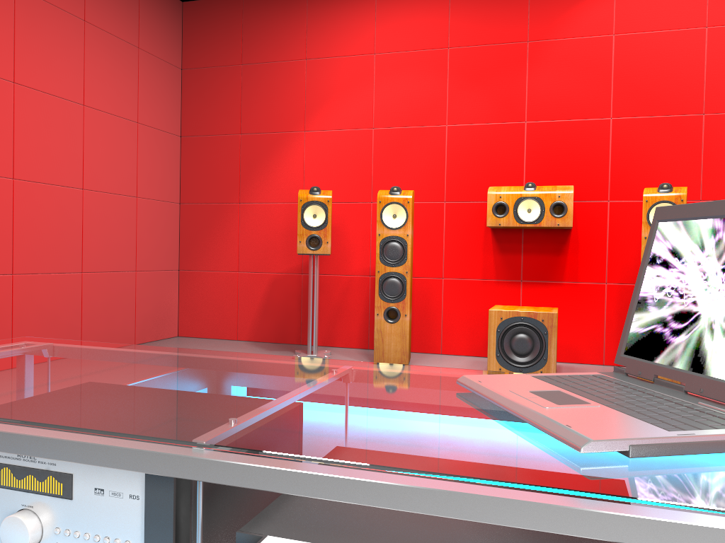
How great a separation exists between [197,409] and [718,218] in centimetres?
75

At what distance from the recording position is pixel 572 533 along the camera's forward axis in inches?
21.1

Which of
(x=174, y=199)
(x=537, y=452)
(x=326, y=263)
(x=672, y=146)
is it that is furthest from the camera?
(x=174, y=199)

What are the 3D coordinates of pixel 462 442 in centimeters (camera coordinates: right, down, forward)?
(11, 18, 67)

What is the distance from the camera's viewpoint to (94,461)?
69cm

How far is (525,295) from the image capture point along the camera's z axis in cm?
396

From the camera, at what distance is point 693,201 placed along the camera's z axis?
144 inches

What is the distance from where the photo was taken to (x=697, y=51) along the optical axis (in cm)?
364

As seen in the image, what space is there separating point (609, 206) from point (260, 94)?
2.49 meters

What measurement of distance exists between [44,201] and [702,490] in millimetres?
3630

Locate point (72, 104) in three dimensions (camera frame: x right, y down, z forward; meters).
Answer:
(-1.69, -0.97, 3.65)

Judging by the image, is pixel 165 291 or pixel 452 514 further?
pixel 165 291

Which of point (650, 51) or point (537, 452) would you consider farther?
point (650, 51)

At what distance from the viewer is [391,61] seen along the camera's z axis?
4192 mm

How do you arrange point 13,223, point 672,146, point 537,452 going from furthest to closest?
point 672,146 → point 13,223 → point 537,452

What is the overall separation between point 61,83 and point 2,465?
10.9 feet

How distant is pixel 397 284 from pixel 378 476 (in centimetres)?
304

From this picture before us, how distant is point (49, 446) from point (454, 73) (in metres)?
3.79

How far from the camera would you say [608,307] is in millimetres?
3810

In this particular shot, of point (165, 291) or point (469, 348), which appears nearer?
point (469, 348)

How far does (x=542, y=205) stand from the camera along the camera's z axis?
3.69 meters

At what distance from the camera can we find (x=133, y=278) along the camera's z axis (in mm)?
4216

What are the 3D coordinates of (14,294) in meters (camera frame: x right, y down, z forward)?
(-1.83, 0.12, 3.30)
